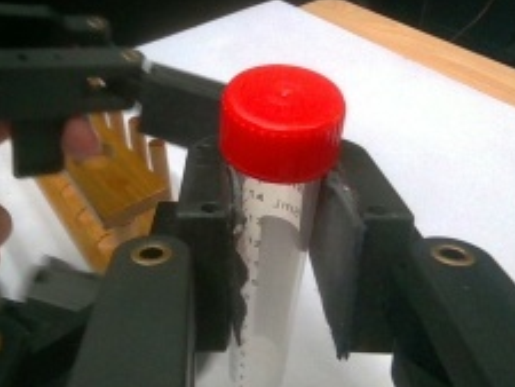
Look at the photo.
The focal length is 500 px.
Find the distance between the red cap at (282,127) and the camera.
2.6 in
Quick check: width of the red cap at (282,127)?
0.7 in
Depth estimate for the wooden rack at (111,182), please.
9.6 in
